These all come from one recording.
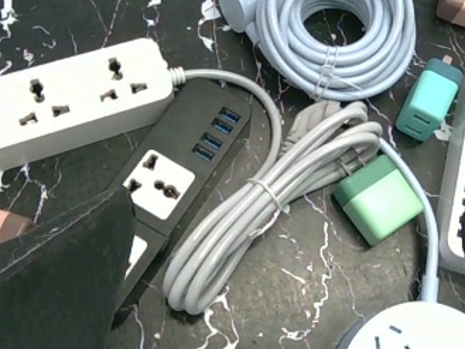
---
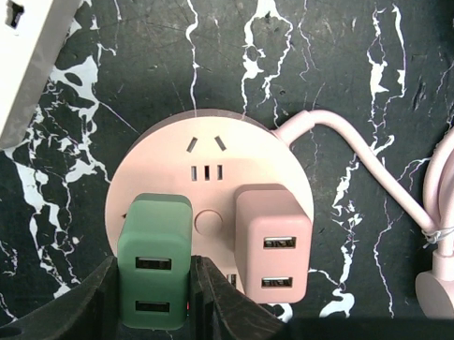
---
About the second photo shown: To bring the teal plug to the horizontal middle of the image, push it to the right.
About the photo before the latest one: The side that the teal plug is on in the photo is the right.
